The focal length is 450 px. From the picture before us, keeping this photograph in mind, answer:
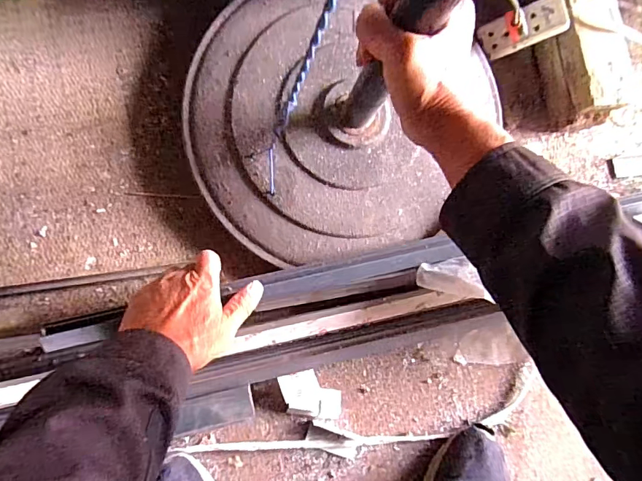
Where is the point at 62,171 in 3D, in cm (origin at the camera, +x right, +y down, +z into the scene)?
(-31.5, -8.4, 54.9)

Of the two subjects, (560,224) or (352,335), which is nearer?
(560,224)

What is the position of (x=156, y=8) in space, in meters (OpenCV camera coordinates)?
(-0.208, -0.294, 0.571)

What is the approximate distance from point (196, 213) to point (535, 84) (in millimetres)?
503

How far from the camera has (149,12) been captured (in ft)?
1.873

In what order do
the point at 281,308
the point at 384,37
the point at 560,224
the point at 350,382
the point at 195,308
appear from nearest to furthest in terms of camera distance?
1. the point at 560,224
2. the point at 384,37
3. the point at 195,308
4. the point at 281,308
5. the point at 350,382

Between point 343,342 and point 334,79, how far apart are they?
1.058 ft

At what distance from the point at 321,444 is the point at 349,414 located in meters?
0.051

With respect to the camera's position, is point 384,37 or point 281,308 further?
point 281,308

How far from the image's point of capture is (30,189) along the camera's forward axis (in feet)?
1.783

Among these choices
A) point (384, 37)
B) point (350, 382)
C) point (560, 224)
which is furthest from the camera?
point (350, 382)

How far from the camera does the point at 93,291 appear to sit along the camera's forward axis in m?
0.540

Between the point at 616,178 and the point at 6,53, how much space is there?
828mm

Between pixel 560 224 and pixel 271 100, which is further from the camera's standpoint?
pixel 271 100

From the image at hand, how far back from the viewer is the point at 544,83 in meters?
0.633

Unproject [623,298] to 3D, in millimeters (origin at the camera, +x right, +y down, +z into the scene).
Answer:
(161, 31, 240)

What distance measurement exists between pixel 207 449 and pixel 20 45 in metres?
0.541

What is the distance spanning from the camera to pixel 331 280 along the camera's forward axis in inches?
20.74

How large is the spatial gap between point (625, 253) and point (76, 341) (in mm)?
475

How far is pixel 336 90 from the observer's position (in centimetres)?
53.3

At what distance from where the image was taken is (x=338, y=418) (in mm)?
564

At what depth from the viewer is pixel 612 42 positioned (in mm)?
587

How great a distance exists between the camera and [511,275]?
288mm
